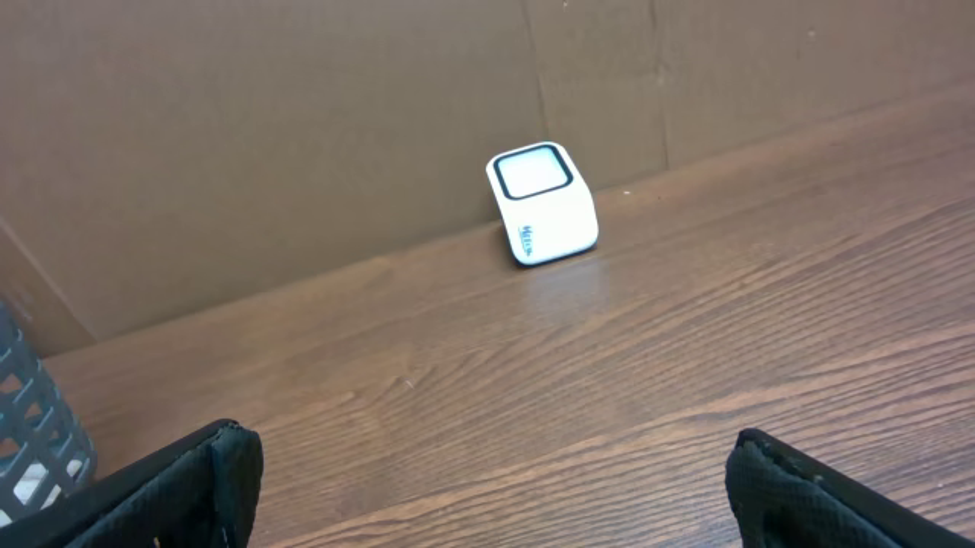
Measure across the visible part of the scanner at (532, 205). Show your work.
Actual size ≈ 9.1 cm
Endpoints: (500, 215), (589, 189)
Size in pixels = √((589 - 500)² + (215 - 189)²) = 93 px
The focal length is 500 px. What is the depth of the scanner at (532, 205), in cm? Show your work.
Depth = focal length · actual size / size in pixels = 500 · 9.1 / 93 = 48.9 cm
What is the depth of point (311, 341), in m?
0.489
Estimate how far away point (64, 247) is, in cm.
59.1
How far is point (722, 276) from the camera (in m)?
0.413
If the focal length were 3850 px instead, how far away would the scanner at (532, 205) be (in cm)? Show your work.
Depth = focal length · actual size / size in pixels = 3850 · 9.1 / 93 = 376.7 cm
